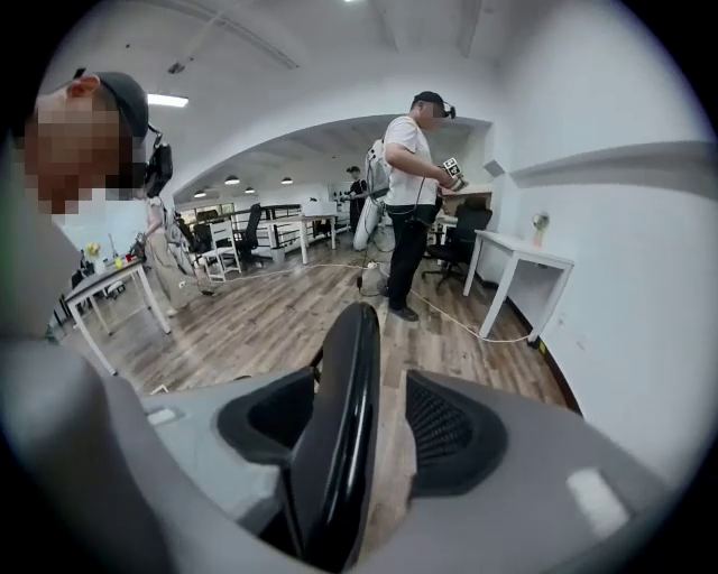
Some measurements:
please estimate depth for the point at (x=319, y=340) 124.5 cm
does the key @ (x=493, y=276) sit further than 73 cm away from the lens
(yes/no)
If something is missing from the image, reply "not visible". not visible
